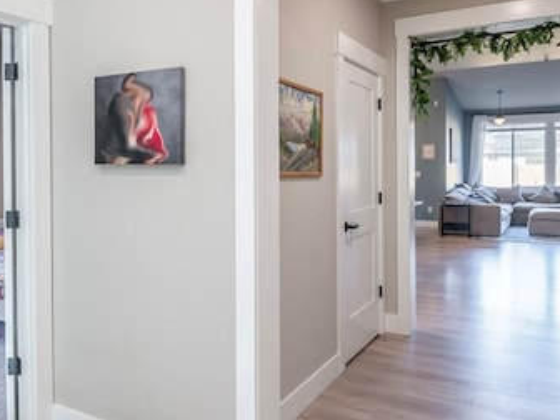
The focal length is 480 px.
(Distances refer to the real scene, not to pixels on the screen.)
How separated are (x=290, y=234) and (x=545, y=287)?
4162mm

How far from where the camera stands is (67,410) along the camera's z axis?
2.52 m

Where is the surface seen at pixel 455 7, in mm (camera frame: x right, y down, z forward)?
(1349, -1565, 3612)

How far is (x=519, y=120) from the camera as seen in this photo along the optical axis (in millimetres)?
12353

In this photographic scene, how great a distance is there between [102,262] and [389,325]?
8.36 ft

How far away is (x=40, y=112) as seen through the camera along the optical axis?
2374mm

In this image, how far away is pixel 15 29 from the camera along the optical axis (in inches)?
92.5

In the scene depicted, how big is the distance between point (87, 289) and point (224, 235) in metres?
0.87

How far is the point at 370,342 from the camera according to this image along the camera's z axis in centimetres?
383

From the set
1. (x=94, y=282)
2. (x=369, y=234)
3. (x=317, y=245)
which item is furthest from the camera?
(x=369, y=234)

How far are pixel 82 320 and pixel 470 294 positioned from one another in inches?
162

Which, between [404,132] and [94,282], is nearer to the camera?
[94,282]

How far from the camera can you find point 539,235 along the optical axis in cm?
933

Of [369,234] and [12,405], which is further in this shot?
[369,234]

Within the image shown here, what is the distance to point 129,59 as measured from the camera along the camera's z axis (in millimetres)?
2159

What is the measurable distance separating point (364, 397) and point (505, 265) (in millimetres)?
4534

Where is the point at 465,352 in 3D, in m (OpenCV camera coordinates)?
(1.34, 1.02, 3.66)

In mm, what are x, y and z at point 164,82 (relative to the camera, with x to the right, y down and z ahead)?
(-506, -558, 2042)

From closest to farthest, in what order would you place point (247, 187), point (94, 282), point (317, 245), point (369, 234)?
point (247, 187)
point (94, 282)
point (317, 245)
point (369, 234)

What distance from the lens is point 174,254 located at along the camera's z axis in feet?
6.97

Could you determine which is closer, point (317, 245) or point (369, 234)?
point (317, 245)

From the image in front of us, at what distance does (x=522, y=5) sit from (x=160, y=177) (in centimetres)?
288

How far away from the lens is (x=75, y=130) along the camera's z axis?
2.36 meters
